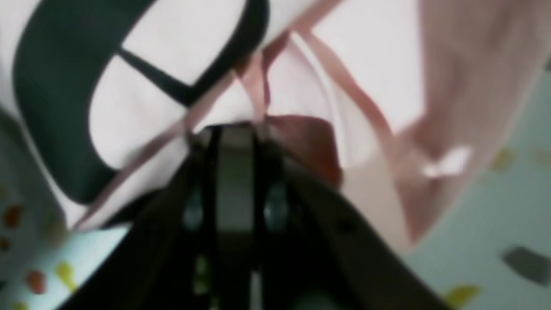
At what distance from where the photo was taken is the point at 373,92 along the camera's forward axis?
0.115 m

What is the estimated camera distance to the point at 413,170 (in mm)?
115

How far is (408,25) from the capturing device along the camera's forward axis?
0.114m

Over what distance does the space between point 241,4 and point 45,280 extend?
11.5cm

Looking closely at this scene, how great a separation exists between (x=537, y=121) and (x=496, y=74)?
0.018 meters

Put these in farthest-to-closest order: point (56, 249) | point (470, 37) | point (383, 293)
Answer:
point (56, 249) > point (470, 37) > point (383, 293)

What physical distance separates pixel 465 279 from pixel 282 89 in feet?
0.226

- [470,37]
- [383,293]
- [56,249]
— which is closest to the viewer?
[383,293]

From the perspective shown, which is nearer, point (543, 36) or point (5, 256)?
point (543, 36)

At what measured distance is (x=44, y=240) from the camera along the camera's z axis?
158 millimetres

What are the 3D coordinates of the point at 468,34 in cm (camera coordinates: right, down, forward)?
(4.4, -2.8, 11.3)

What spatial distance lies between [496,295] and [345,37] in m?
0.076

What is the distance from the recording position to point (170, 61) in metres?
0.123

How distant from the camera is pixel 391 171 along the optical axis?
0.115 metres

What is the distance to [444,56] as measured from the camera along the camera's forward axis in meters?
0.114

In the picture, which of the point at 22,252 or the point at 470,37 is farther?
the point at 22,252

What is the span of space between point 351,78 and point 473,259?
0.188ft

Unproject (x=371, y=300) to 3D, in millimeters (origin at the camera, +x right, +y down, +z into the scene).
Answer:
(13, 20, 65)

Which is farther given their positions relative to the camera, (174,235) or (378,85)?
(378,85)

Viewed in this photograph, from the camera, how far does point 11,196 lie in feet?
0.534

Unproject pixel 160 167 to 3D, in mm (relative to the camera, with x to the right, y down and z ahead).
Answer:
(-30, 3, 121)

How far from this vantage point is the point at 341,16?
116 mm
